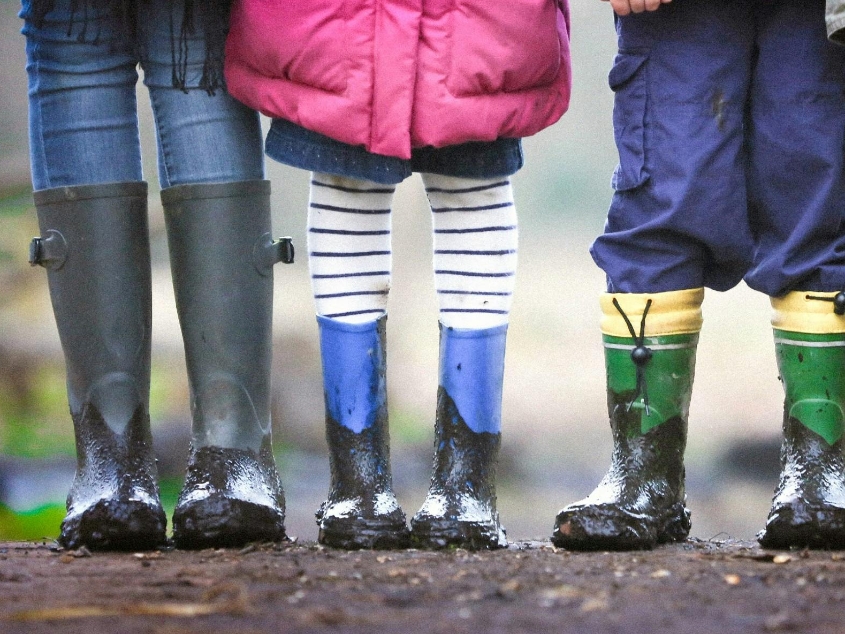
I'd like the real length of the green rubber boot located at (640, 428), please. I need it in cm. It's about 22.3 centimetres long.
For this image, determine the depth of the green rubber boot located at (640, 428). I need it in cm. Roughly 173.8 centimetres.
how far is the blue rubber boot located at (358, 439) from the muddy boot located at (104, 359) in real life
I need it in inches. 8.9 inches or so.
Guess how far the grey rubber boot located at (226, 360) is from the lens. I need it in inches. Roughly 68.1 inches.
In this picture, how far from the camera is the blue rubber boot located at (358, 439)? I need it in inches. Maybe 68.3 inches.
